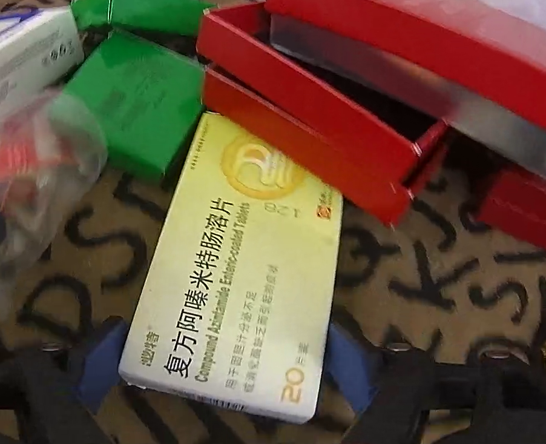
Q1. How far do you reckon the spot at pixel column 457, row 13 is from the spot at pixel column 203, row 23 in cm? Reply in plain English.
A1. Roughly 10.4cm in a straight line.

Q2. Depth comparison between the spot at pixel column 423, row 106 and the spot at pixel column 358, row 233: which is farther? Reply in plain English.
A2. My answer is the spot at pixel column 358, row 233.

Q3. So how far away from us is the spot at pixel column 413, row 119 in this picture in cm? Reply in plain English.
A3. Around 17.0cm.

